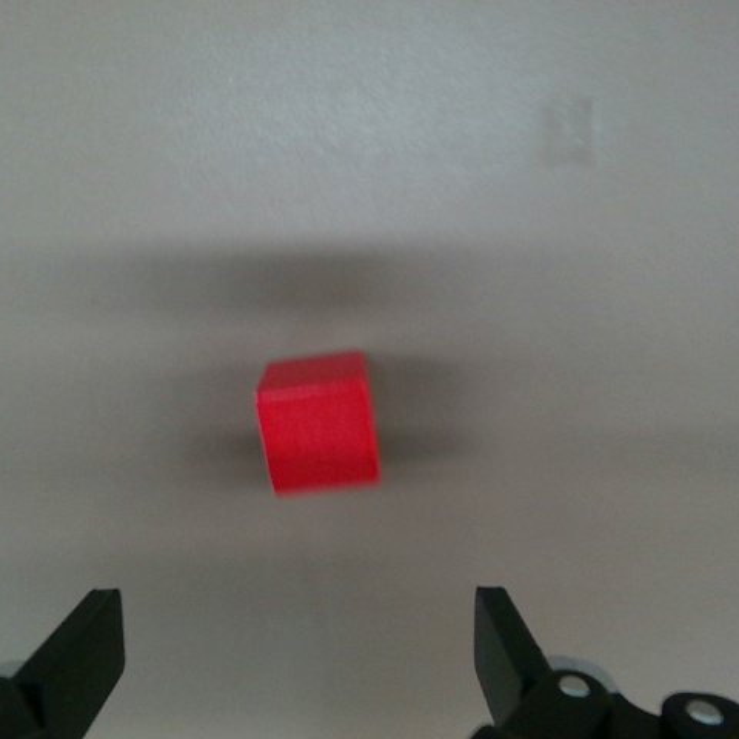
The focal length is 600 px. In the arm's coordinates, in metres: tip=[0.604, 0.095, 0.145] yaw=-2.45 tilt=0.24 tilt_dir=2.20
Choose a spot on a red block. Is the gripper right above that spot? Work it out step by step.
Red block: at (313, 399)
Going straight down, the gripper lands at: (315, 449)
Offset right in the picture ≈ -0.001 m
Offset up in the picture ≈ 0.023 m
Picture right, in the arm's axes = (cos(yaw), sin(yaw)) = (cos(-2.45), sin(-2.45)) = (-0.770, -0.638)
Picture up, in the arm's axes = (-sin(yaw), cos(yaw)) = (0.638, -0.770)
Move = offset right · picture right + offset up · picture up = -0.001 · (-0.770, -0.638) + 0.023 · (0.638, -0.770) = (0.015, -0.017) m
Target = tip + move = (0.604, 0.095) + (0.015, -0.017) = (0.619, 0.078) m
Distance to move = √(0.015² + (-0.017)²) = 0.023 m
Lined up (within 0.02 m)? 0.023 ≥ 0.02, so no
